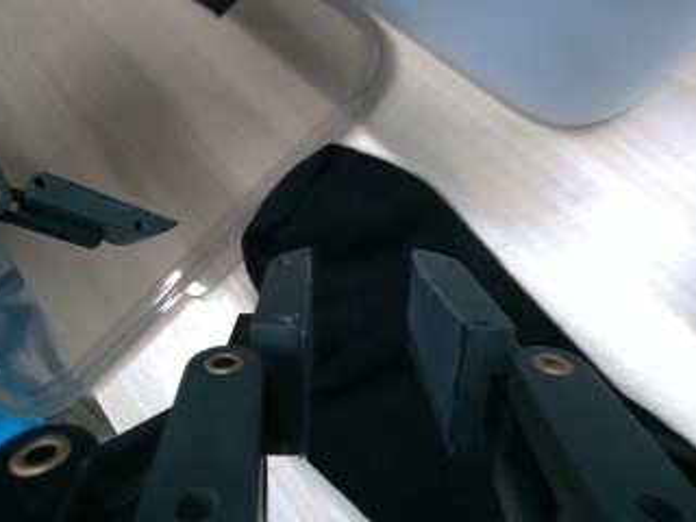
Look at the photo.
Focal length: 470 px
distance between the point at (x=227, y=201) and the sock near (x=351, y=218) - 0.057 m
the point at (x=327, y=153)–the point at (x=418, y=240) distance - 0.049 m
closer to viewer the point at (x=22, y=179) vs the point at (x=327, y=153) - The point at (x=327, y=153)
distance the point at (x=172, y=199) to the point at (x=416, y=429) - 0.140 m
